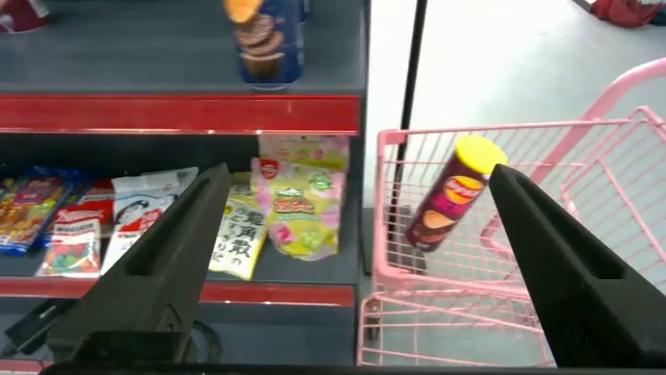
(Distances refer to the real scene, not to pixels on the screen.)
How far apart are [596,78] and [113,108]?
9.013 feet

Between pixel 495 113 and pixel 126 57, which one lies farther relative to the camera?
pixel 495 113

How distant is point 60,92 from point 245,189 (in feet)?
1.50

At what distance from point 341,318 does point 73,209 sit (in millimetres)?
732

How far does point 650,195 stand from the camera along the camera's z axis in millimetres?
1442

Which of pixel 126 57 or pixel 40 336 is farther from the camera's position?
pixel 40 336

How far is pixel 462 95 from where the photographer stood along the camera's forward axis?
2.09 meters

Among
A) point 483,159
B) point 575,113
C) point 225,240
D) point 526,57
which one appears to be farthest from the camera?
point 526,57

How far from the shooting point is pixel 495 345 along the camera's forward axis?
40.70 inches

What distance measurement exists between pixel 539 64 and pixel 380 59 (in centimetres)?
108.5

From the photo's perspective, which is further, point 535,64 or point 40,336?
point 535,64

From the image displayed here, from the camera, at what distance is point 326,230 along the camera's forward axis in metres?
0.63

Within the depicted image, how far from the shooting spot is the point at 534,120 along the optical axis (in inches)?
75.36

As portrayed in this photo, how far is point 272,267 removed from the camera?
26.68 inches

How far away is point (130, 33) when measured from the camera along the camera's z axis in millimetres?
469

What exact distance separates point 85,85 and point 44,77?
0.205ft

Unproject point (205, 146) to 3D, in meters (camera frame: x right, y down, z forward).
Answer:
(-0.295, -0.097, 0.795)

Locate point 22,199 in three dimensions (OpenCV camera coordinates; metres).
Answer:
(-0.707, 0.026, 0.776)

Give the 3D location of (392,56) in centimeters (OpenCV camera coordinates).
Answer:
(41.9, -89.8, 232.3)

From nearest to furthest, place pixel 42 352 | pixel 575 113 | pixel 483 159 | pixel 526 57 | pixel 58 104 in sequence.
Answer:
pixel 58 104 → pixel 483 159 → pixel 42 352 → pixel 575 113 → pixel 526 57

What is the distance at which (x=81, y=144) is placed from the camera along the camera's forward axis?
0.81 m

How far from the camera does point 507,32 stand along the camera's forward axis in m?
2.61

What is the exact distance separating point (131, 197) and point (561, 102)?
2.29 m
